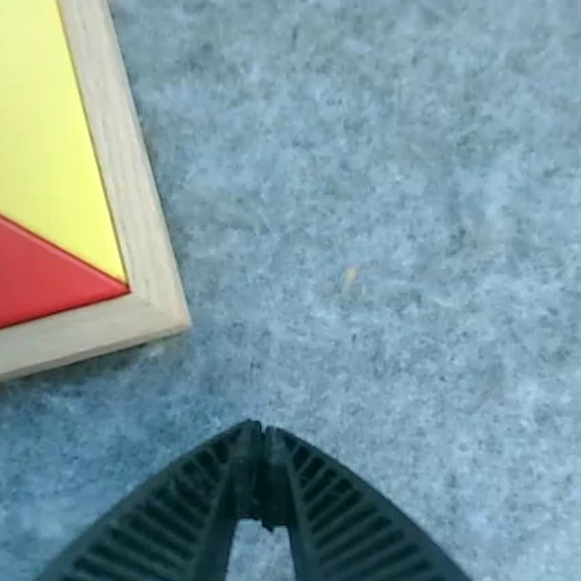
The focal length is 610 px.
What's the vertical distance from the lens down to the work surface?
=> The camera is at 13.9 centimetres.
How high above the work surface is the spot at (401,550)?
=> It's 4.6 centimetres up.
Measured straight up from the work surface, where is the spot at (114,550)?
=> Its height is 4.7 centimetres.
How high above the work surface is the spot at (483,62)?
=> It's 0.0 centimetres up.
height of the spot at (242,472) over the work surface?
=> It's 2.6 centimetres up.
